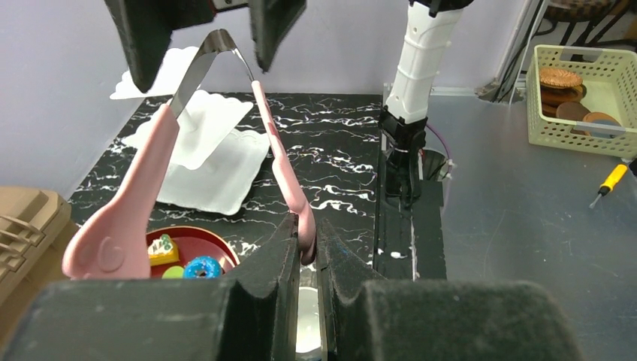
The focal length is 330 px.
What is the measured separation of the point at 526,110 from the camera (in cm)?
78.8

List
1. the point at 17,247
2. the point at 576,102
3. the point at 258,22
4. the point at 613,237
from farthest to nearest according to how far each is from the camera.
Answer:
the point at 576,102, the point at 613,237, the point at 17,247, the point at 258,22

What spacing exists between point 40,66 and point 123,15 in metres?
0.679

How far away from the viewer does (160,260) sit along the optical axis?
0.597 meters

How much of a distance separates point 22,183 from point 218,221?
1.361ft

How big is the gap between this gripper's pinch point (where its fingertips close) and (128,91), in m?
0.508

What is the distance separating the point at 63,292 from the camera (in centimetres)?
3.3

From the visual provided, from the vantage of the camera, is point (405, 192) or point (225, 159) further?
point (225, 159)

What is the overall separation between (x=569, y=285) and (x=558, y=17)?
1231mm

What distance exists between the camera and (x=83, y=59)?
0.787 m

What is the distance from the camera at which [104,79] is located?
2.780 ft

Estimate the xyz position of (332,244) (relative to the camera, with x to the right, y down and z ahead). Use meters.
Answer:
(0.006, 0.020, 0.105)

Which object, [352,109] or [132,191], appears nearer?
[132,191]

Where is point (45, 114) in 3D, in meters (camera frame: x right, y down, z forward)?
(-0.586, -0.151, 0.704)

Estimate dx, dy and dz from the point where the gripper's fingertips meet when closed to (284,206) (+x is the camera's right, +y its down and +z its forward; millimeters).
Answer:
(-56, 30, 528)

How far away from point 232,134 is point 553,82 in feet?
2.594

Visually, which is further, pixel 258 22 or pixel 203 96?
pixel 203 96

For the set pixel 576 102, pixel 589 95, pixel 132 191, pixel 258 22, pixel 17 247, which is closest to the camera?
pixel 132 191

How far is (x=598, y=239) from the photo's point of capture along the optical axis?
56.8 cm

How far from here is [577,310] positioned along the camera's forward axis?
49.9cm

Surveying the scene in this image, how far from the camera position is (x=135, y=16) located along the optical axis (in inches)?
8.60

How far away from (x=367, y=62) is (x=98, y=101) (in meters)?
0.704

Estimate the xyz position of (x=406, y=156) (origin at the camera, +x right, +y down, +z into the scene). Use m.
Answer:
(0.193, -0.056, 0.665)

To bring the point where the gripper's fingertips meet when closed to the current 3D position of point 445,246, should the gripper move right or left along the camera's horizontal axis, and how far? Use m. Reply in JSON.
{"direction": "right", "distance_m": 0.244}

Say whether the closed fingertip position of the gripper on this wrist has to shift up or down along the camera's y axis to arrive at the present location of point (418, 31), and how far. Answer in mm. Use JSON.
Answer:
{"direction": "up", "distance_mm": 244}

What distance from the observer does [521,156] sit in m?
0.703

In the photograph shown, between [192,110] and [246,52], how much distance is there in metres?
0.297
